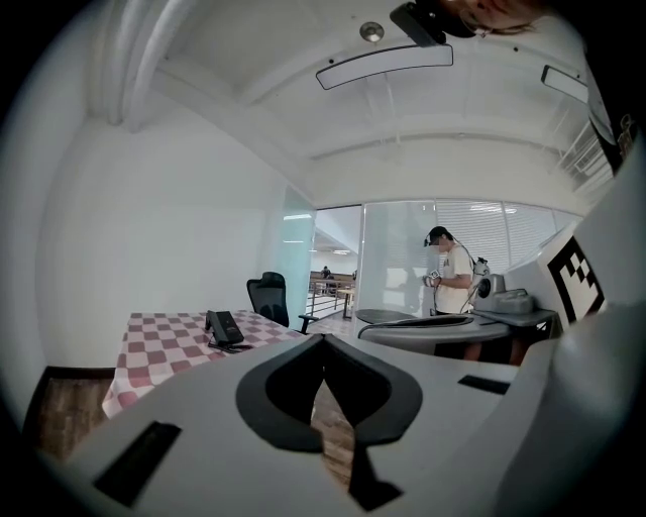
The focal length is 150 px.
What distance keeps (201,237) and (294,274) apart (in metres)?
1.45

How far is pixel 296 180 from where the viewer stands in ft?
8.36

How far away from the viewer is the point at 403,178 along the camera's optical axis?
81.55 inches

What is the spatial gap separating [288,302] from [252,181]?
1.78 meters

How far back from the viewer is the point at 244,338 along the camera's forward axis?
625mm

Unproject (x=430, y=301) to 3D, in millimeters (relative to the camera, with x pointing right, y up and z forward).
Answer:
(1460, -566, 1773)

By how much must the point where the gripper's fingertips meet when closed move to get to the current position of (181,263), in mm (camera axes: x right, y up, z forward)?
(-1255, 23, 956)

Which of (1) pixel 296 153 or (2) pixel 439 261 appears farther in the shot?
(1) pixel 296 153

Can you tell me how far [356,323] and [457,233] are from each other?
6.332ft

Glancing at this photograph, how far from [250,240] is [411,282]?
2.17 m

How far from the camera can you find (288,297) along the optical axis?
2.30m

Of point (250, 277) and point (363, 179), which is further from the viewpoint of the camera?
point (363, 179)

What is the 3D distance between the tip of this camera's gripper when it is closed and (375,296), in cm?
222.6

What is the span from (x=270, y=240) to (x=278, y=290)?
27.23 inches

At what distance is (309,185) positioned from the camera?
112.71 inches

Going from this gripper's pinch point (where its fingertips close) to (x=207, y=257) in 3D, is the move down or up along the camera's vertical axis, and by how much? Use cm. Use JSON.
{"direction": "up", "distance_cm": 6.9}

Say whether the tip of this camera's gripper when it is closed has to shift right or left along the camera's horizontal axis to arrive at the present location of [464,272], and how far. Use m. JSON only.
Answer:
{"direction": "right", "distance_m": 1.262}

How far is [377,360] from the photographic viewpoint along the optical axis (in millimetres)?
61

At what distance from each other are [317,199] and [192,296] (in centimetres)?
245.2

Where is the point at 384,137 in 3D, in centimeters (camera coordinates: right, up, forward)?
(102.3, 202.4, 203.4)

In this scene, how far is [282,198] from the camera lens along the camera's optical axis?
2.08 m

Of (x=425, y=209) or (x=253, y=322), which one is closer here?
(x=253, y=322)

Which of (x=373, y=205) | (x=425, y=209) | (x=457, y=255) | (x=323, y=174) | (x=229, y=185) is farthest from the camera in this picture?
(x=323, y=174)

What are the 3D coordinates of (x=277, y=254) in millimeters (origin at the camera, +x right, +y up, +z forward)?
(-633, 65, 2084)

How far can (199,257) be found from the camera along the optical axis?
1.21m

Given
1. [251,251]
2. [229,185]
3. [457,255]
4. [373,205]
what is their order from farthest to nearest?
[373,205] → [251,251] → [229,185] → [457,255]

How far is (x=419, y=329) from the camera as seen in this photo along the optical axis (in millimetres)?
85
